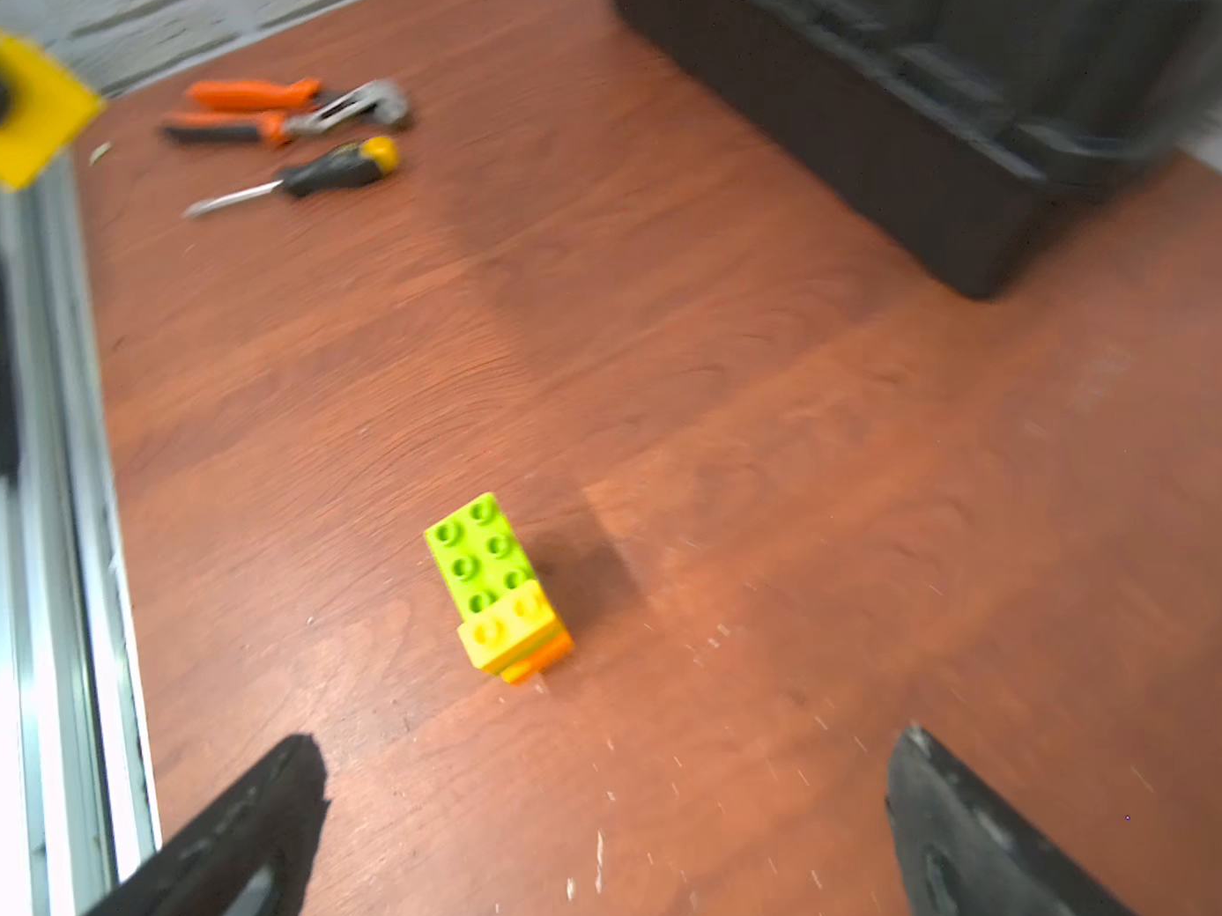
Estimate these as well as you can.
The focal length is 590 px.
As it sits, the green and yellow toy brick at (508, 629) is 3.0 inches tall.
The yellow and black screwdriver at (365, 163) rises 0.8 inches from the table.
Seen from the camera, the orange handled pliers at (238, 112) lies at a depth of 19.3 inches.
